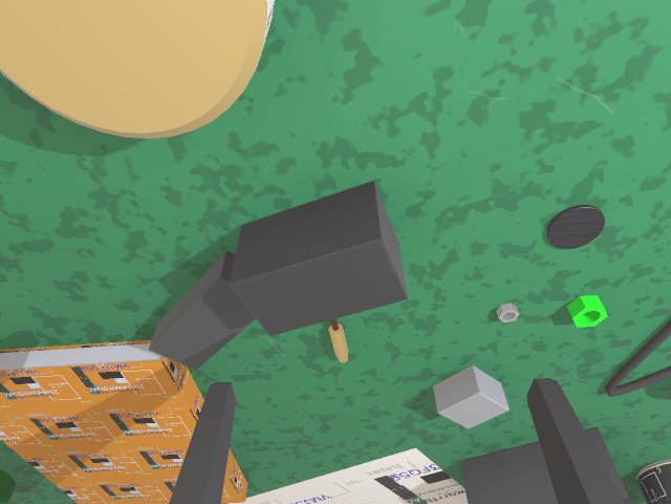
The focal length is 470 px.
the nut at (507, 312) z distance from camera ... 0.250 m
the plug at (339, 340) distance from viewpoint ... 0.261 m
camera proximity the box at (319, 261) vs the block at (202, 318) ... The box
